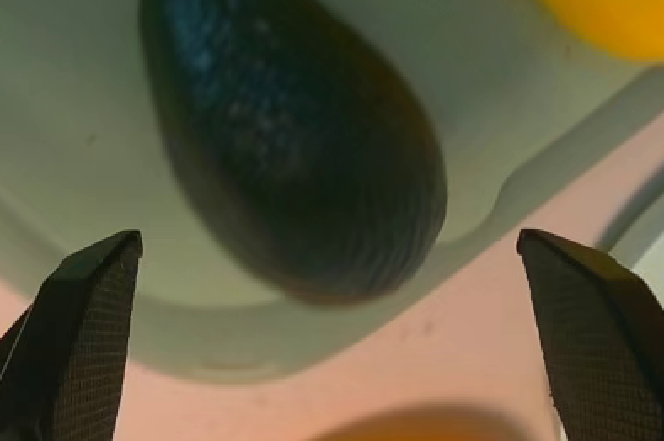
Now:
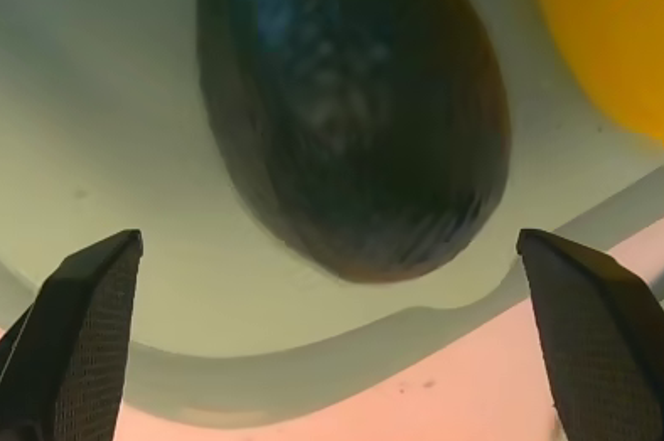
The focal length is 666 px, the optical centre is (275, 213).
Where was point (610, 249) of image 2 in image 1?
[586, 176]
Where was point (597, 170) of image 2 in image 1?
[567, 97]
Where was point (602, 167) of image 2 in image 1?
[571, 94]
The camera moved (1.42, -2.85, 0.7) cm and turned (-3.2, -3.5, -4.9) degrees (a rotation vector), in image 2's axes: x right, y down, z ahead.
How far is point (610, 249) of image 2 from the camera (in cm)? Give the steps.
Match in image 1: (586, 176)
Lens distortion: small
Corrected for the turn = (586, 176) rotated by (3.2, 3.5, 4.9) degrees = (642, 166)
Shift in y = 166 - 249 = -83 px
Pixels from centre = 166 - 213 = -47 px
Depth = (focal length * move down - pixels from centre * move ahead) / shift = (666 * (-2.85) - (-47) * 0.7) / (-83) = (-1898.1 - (-32.9)) / (-83) = -1865.2 / (-83) = 22.5 cm
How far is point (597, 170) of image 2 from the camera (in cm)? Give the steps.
Match in image 1: (567, 97)
Lens distortion: small
Corrected for the turn = (567, 97) rotated by (3.2, 3.5, 4.9) degrees = (631, 83)
Shift in y = 83 - 170 = -87 px
Pixels from centre = 83 - 213 = -130 px
Depth = (focal length * move down - pixels from centre * move ahead) / shift = (666 * (-2.85) - (-130) * 0.7) / (-87) = (-1898.1 - (-91)) / (-87) = -1807.1 / (-87) = 20.8 cm
